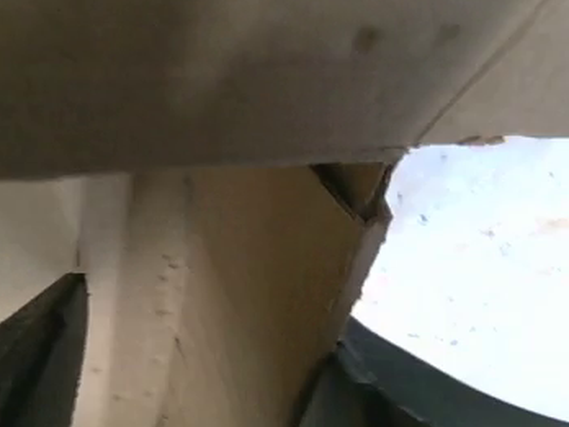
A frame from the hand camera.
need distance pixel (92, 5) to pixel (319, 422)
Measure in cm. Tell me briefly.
Measured point to point, pixel (92, 5) and pixel (319, 422) are 8 cm apart.

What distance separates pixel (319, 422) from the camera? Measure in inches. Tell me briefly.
In camera coordinates, pixel (319, 422) has a depth of 5 in.

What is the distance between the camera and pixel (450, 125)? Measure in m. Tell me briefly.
Along the camera's viewing axis, pixel (450, 125) is 0.09 m out.

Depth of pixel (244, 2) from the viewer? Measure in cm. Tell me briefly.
From where the picture was taken, pixel (244, 2) is about 7 cm away.

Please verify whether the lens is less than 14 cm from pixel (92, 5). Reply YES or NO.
YES

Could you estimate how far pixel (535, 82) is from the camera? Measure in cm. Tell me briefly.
Pixel (535, 82) is at a depth of 9 cm.

